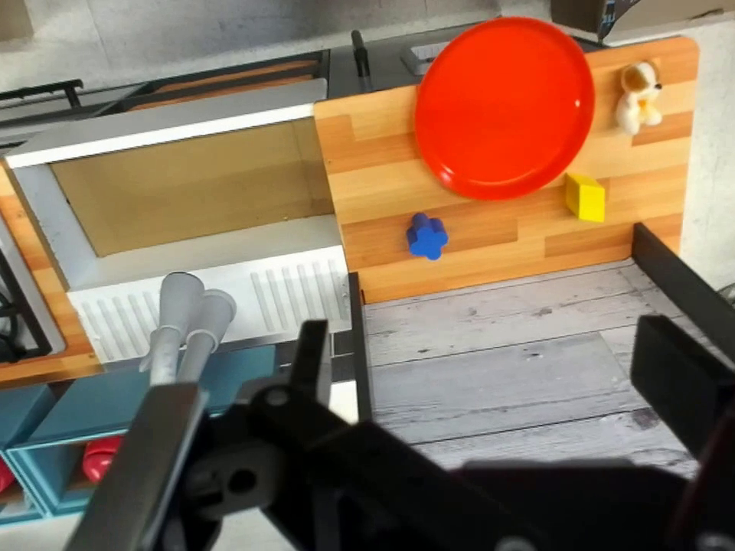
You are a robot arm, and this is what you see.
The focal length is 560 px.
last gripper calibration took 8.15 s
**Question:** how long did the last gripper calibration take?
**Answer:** It took 8.15 s.

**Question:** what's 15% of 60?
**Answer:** It's 9.

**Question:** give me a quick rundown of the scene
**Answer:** It looks like a toy kitchen seen from above, with a white sink-like basin beside a wood-patterned counter. The counter holds a red plate, a yellow block, a blue flower-shaped piece and a small plush-looking toy. Black gripper parts fill much of the bottom, and teal bins with red items sit at lower left.

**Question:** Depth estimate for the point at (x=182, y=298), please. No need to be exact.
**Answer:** It's roughly 488 mm from the lens.

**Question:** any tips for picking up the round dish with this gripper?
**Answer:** Pinch it by the raised rim and keep it level as you lift.

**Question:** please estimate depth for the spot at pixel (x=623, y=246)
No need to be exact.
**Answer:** Roughly 643 mm from the viewpoint.

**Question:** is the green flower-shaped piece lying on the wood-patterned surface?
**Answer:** It's there, but it's blue, not green.

